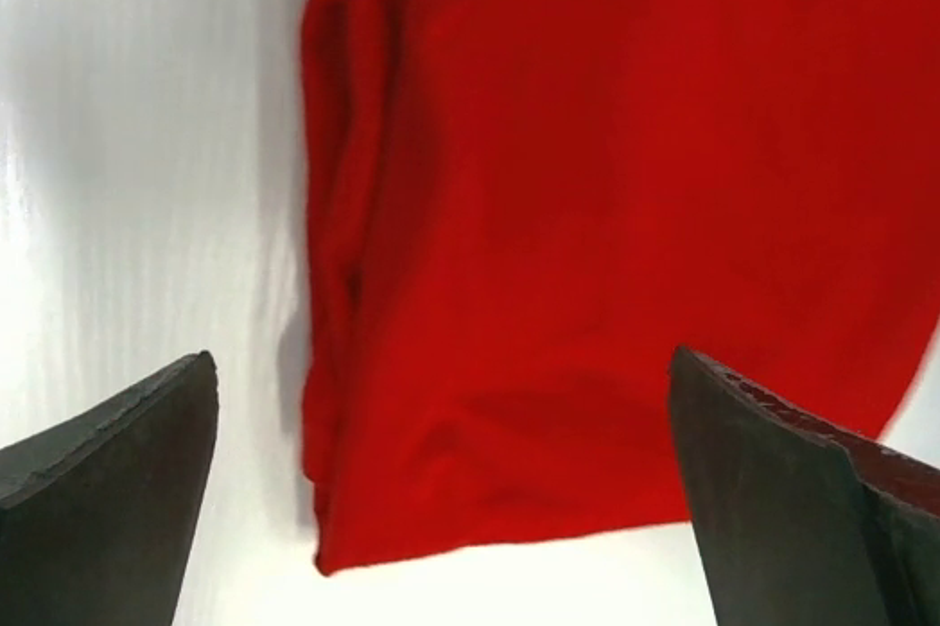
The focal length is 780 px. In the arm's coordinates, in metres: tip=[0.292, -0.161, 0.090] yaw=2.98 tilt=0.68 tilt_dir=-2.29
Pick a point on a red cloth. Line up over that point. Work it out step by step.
Red cloth: at (671, 51)
Going straight down, the gripper lands at: (353, 282)
Error right in the image ≈ 0.093 m
Error up in the image ≈ 0.057 m
Image right, in the arm's axes = (cos(yaw), sin(yaw)) = (cos(2.98), sin(2.98)) = (-0.987, 0.161)
Image up, in the arm's axes = (-sin(yaw), cos(yaw)) = (-0.161, -0.987)
Move = error right · image right + error up · image up = 0.093 · (-0.987, 0.161) + 0.057 · (-0.161, -0.987) = (-0.101, -0.041) m
New position = tip + move = (0.292, -0.161) + (-0.101, -0.041) = (0.191, -0.202) m
Distance to move = √((-0.101)² + (-0.041)²) = 0.109 m
Lined up already (within 0.02 m)? 0.109 ≥ 0.02, so no
